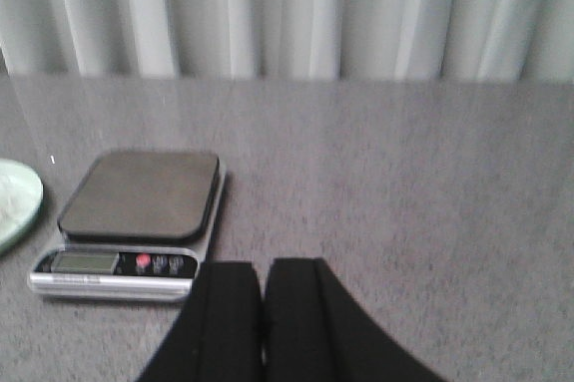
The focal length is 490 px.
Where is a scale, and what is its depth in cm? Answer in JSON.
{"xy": [131, 240], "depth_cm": 44.5}
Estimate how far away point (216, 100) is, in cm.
73.7
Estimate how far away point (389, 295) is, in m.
0.420
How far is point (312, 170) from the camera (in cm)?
57.6
